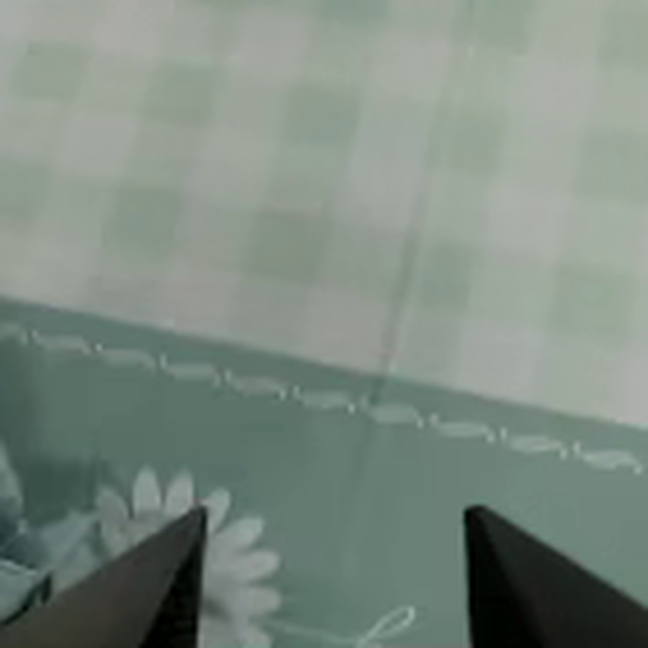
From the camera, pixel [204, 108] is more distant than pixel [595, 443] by 77 millimetres.
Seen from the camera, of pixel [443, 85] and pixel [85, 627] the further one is pixel [443, 85].
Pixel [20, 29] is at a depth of 607 millimetres.
